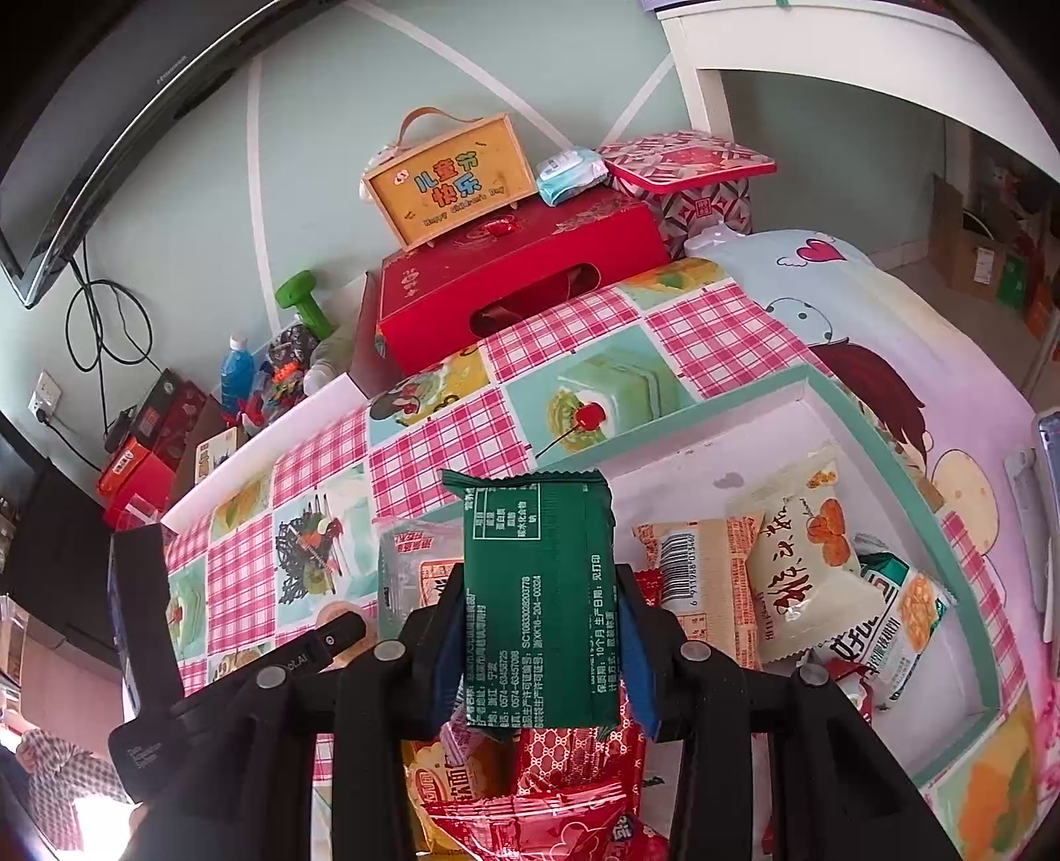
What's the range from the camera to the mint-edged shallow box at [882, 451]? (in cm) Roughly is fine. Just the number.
16
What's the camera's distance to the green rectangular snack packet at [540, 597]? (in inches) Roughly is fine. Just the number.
4
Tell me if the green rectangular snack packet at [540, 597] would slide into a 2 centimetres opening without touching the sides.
no
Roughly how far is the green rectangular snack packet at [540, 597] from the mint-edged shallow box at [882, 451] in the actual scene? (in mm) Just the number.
195
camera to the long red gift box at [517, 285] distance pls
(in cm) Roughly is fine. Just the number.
41
